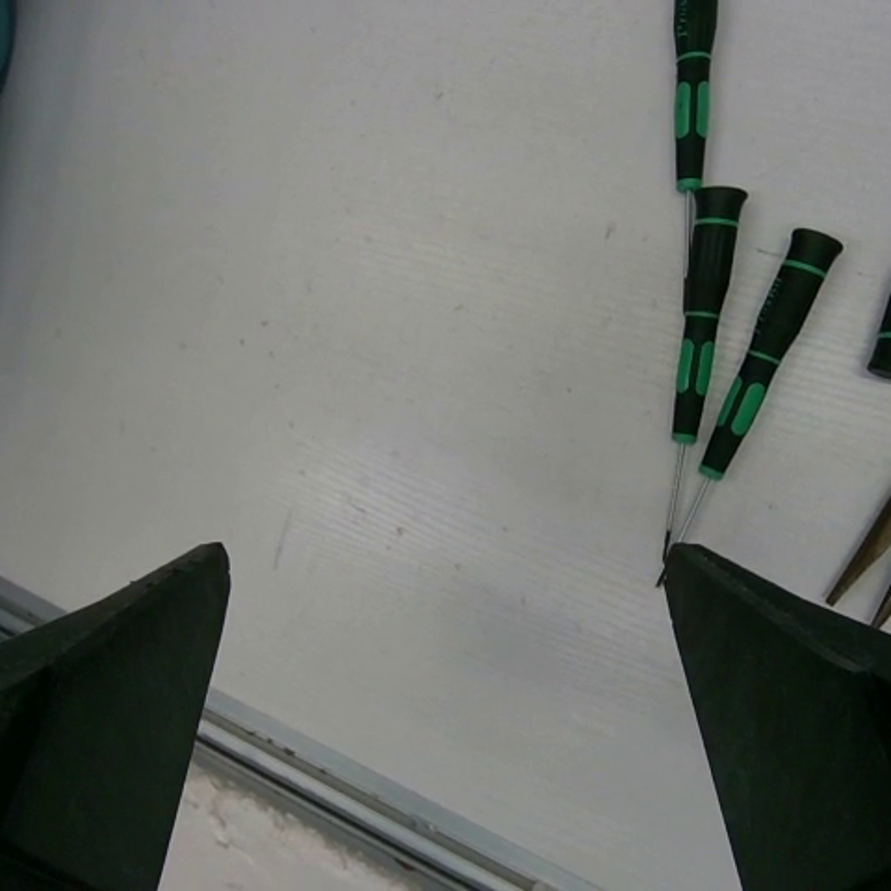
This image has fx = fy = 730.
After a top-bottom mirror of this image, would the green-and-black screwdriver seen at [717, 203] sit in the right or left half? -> right
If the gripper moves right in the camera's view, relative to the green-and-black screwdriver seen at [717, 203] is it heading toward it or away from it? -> toward it
